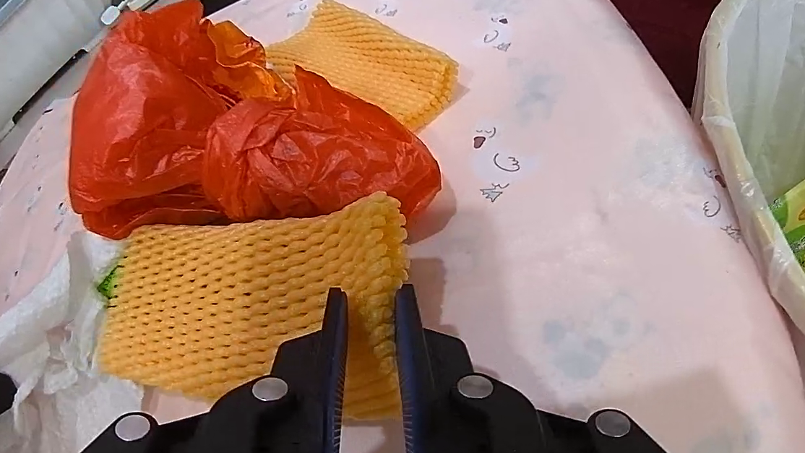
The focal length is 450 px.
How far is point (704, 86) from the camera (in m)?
0.15
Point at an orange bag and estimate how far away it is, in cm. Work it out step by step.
Position in the image: (306, 158)
Endpoints: (206, 145), (420, 140)
Size in pixels = sqrt((420 - 206)**2 + (145 - 140)**2) = 214 px
True size ~ 8.1 cm
Distance from the camera = focal length * true size / size in pixels = 450 * 8.1 / 214 = 17.0 cm
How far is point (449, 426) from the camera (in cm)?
7.1
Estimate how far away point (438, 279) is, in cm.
16.2
